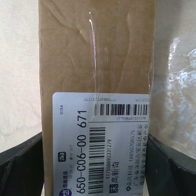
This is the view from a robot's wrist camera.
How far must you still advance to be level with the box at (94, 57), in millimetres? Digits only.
14
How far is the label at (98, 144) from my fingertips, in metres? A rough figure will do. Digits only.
0.03
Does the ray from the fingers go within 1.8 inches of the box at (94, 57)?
no
